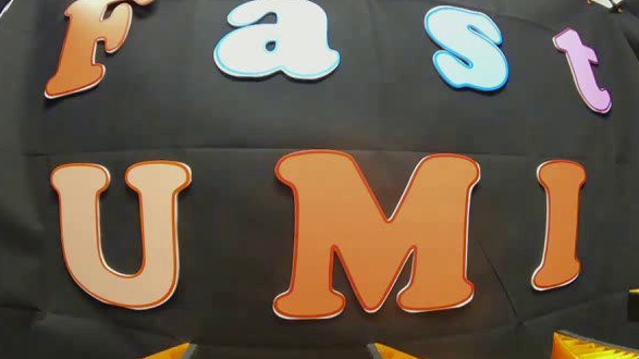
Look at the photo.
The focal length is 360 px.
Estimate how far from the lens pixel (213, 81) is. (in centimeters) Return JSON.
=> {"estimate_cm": 62.8}
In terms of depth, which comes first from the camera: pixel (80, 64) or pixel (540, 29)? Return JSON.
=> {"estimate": "pixel (80, 64)"}
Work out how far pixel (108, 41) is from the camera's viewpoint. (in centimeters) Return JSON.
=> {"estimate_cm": 62.8}
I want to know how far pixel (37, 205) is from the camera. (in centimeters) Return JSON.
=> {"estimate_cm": 56.9}
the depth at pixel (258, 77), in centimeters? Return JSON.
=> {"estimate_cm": 63.6}
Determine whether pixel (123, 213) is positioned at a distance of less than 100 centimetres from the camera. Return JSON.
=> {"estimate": true}
